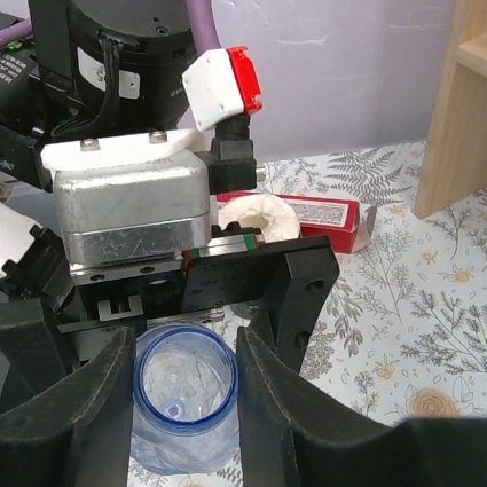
If a strip of tape covers one side edge of the picture far enough to hide the bottle at <186, 369> but not the tape roll at <262, 211>, which edge is it on: right or left?
A: right B: left

B: left

With focus locked on the tape roll at <262, 211>, does the bottle at <186, 369> sit in front of the focus or behind the focus?
A: behind the focus B: in front of the focus

B: in front of the focus

Suppose the image is rotated so its right edge becomes the top edge. Would the bottle at <186, 369> be below or above the tape roll at <262, 211>?
A: below B: above

A: below

